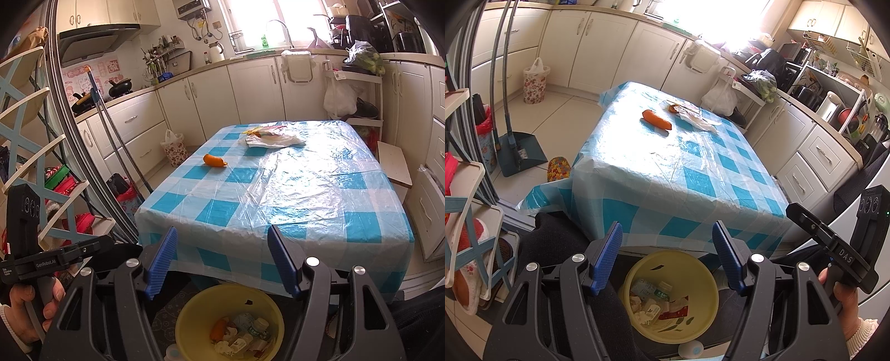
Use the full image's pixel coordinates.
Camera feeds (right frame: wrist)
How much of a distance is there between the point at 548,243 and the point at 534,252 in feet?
0.06

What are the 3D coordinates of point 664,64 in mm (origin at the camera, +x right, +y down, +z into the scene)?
(-8, -837, 1039)

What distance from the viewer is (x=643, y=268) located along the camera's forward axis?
1.383 ft

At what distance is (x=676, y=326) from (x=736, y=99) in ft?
4.20

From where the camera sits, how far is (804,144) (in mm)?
731

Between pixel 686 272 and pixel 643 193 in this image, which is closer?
pixel 643 193

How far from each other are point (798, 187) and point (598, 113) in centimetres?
138.4

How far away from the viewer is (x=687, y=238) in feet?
1.04

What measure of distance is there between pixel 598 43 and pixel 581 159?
1220 millimetres

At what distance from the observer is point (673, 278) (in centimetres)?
44.1

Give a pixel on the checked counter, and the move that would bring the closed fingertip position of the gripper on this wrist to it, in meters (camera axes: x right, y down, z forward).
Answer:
(682,177), offset (0.025, -0.039, 0.136)

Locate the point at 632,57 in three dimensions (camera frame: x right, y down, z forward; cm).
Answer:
(-24.0, -88.7, 98.4)

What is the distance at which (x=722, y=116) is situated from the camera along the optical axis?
107.4cm

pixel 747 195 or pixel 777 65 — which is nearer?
pixel 747 195

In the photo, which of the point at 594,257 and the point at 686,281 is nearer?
the point at 594,257

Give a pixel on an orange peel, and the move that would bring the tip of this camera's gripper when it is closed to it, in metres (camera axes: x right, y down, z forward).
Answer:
(673, 108), offset (0.020, -0.245, 0.342)

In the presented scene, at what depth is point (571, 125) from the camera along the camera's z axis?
0.91 metres

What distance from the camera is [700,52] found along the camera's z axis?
87.0 cm

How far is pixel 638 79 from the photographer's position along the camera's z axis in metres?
1.11
